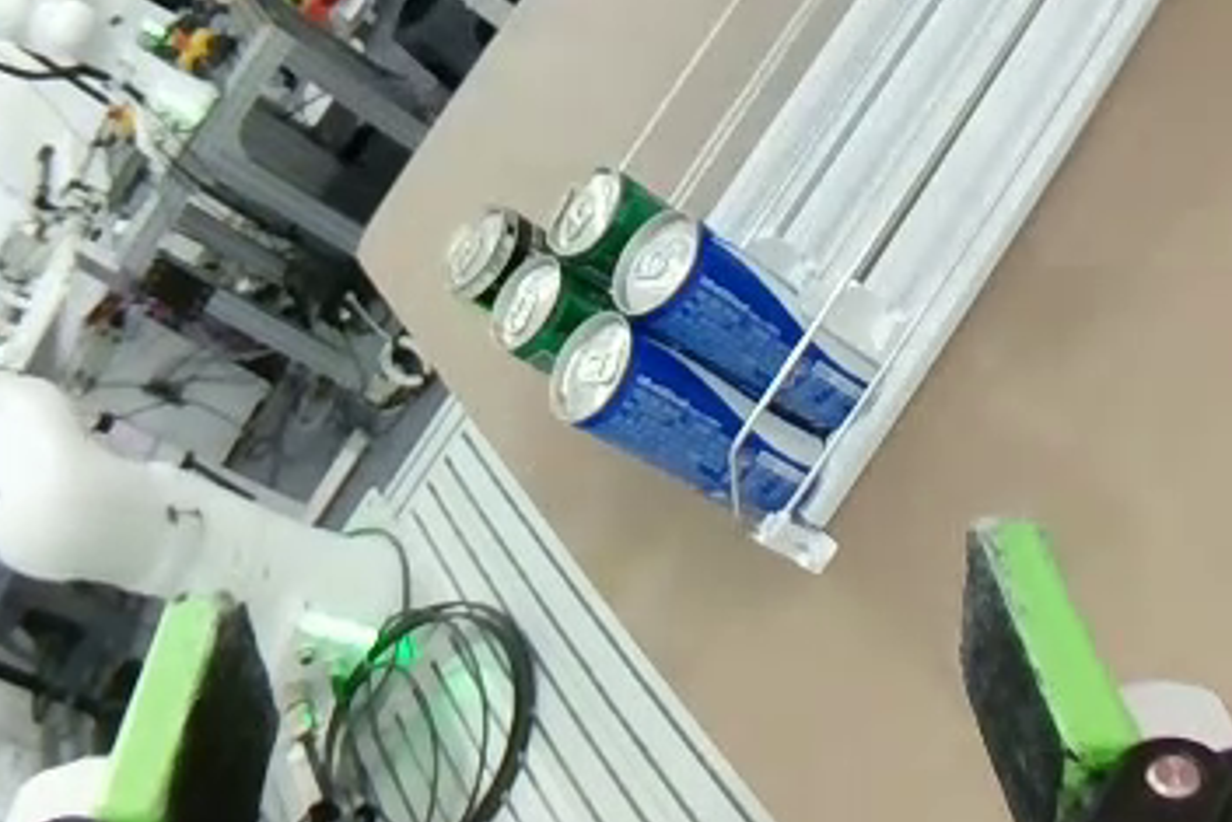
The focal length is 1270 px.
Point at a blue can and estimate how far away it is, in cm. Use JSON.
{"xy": [621, 386], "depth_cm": 52.9}
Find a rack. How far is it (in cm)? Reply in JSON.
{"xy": [901, 120], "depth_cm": 69.6}
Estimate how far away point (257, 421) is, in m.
3.436
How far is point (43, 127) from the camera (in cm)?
307.6
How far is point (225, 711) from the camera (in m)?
0.116
